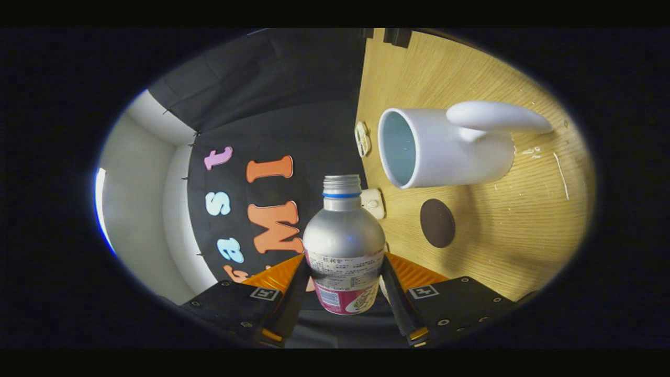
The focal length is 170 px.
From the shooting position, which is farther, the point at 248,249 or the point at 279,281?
the point at 248,249

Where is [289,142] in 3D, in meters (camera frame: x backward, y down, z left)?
(-0.711, -0.273, 0.219)

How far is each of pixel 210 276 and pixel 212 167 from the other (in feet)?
2.638

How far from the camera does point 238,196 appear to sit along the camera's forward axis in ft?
2.402

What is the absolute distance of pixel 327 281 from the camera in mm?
109

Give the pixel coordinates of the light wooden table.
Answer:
(523,230)

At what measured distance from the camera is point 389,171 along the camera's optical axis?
0.418ft

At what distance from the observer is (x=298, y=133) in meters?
0.708

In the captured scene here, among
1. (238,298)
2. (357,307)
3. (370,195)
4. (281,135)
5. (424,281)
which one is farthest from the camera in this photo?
(281,135)

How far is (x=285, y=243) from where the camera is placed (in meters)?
0.749

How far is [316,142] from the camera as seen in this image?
71.2 centimetres

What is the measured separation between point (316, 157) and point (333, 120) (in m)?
0.212

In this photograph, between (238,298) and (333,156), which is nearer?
(238,298)

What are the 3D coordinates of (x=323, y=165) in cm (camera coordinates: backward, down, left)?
(-72.1, -14.6, 6.2)

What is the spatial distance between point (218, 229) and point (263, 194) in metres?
0.372

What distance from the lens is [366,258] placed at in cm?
10.4

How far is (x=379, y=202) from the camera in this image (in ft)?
1.472

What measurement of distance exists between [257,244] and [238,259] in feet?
0.613
